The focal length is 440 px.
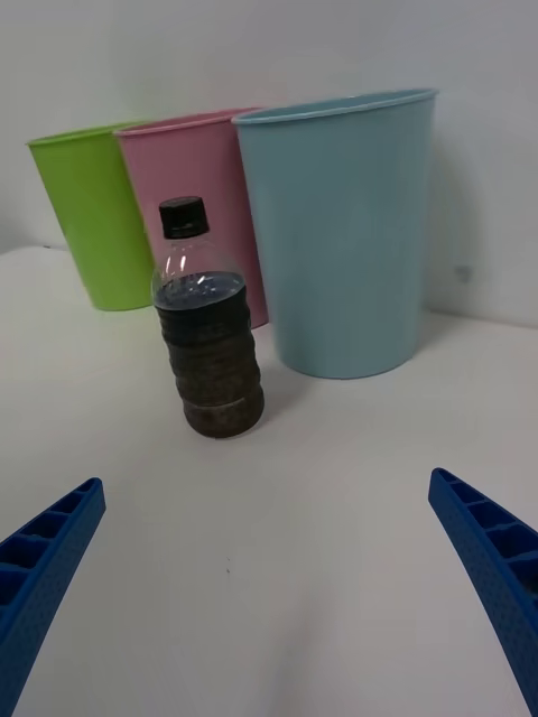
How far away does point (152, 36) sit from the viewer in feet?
1.74

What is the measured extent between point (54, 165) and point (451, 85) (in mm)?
428

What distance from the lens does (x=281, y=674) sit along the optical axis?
0.696 ft

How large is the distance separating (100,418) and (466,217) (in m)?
0.40

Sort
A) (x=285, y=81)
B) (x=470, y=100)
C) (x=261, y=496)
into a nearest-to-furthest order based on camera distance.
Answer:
(x=261, y=496), (x=470, y=100), (x=285, y=81)

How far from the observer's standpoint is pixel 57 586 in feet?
0.35

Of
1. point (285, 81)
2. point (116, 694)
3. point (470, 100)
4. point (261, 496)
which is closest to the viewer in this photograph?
point (116, 694)

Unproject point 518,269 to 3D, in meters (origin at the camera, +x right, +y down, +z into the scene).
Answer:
(0.248, -0.090, 0.426)

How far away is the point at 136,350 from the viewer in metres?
0.52

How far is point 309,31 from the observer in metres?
0.42

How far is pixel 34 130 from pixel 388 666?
91.9 cm

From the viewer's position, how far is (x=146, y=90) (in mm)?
578

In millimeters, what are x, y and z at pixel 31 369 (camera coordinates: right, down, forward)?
(-270, 8, 510)

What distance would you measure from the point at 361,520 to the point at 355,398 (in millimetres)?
128

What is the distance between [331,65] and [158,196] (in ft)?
0.70

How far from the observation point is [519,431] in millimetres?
326

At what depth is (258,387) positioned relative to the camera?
0.36m

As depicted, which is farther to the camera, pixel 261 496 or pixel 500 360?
pixel 500 360

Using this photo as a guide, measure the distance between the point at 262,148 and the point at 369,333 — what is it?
17.4cm

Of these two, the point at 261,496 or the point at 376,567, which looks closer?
the point at 376,567

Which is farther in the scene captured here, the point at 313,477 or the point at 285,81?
the point at 285,81

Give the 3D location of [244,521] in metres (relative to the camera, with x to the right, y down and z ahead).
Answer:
(-0.013, 0.106, 0.291)

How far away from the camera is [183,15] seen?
1.617 feet
